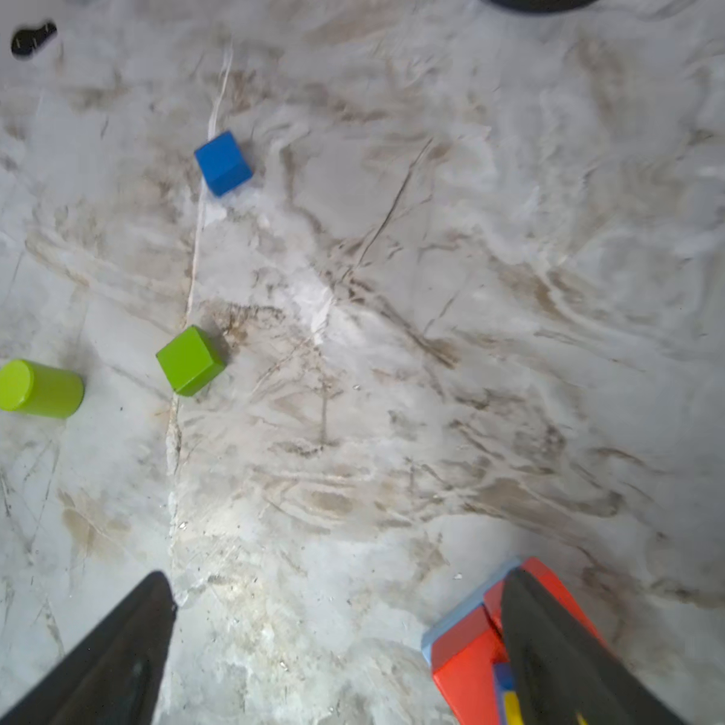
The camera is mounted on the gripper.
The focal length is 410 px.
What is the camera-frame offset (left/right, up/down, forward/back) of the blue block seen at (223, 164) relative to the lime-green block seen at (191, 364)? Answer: 11 millimeters right, 124 millimeters up, 29 millimeters forward
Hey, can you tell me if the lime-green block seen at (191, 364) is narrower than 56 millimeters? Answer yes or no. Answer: yes
